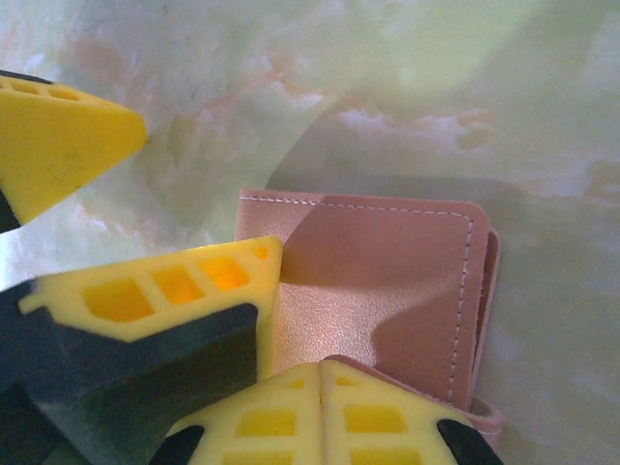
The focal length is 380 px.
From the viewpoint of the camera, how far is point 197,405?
0.234 feet

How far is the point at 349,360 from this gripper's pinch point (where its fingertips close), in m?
0.010

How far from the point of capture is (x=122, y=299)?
71 mm

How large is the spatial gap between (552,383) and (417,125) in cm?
6.9

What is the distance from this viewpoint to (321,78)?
0.115 meters

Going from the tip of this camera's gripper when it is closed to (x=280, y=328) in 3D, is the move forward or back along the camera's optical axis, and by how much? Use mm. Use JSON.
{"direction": "forward", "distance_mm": 20}

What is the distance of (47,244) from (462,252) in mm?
242

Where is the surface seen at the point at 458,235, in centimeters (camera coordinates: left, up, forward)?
(-3.3, -0.1, 8.5)

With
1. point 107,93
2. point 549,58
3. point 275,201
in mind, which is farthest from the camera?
point 107,93

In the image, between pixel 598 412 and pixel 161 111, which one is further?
pixel 161 111

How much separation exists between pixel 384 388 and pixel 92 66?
0.209 metres

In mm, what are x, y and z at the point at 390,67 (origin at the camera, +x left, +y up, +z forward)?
(-21, 45, 103)

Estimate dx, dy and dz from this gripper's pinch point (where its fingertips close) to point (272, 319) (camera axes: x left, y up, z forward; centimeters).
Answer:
(1.0, 1.8, -1.2)

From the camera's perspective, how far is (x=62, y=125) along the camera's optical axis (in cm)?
14.0

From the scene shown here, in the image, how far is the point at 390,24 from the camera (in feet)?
0.335

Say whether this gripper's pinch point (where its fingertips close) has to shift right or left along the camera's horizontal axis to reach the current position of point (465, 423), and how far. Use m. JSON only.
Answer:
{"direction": "right", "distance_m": 0.024}

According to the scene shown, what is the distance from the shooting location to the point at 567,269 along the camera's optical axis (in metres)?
0.081

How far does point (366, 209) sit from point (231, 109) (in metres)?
0.070

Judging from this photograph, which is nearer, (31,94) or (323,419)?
(323,419)

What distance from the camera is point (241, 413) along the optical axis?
0.070 metres

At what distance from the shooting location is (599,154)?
7.8 cm

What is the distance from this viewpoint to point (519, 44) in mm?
85

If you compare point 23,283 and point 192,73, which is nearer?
point 23,283

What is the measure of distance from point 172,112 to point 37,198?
6.3 centimetres

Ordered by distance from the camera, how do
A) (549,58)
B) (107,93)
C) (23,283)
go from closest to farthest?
(23,283) → (549,58) → (107,93)

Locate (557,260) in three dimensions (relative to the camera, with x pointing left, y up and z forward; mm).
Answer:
(-54, -6, 82)

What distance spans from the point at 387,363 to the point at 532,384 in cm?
3.3
